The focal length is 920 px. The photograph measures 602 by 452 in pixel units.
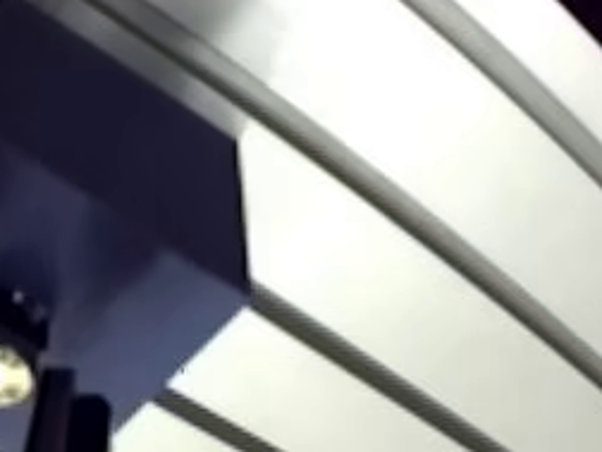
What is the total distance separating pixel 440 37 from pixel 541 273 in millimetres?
86

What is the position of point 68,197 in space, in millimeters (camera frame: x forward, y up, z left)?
(171, 6, 44)

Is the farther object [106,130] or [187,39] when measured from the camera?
[187,39]

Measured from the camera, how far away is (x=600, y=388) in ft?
1.034

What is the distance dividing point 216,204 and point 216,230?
0.037ft

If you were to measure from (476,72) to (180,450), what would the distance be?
0.163 metres

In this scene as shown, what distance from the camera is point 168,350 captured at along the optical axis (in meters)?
0.193

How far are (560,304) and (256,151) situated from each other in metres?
0.113

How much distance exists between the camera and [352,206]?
10.27 inches

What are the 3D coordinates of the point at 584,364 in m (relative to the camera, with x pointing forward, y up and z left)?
(0.312, -0.047, -0.101)

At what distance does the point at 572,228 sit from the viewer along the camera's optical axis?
0.895ft

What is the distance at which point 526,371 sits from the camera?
0.993 feet

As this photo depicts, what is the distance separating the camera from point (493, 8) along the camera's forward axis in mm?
232

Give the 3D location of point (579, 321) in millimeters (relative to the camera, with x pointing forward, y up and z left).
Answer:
(293, -30, -93)

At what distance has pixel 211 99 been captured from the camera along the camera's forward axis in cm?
23.9

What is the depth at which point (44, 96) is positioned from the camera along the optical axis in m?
0.187

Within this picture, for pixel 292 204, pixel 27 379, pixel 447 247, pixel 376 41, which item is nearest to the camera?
pixel 27 379

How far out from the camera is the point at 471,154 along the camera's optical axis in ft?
0.838

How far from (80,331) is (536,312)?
0.546ft

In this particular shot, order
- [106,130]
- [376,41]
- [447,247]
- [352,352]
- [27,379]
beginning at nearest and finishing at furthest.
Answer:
[27,379]
[106,130]
[376,41]
[447,247]
[352,352]

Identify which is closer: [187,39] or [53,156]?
[53,156]

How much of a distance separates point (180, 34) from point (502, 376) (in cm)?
15.6
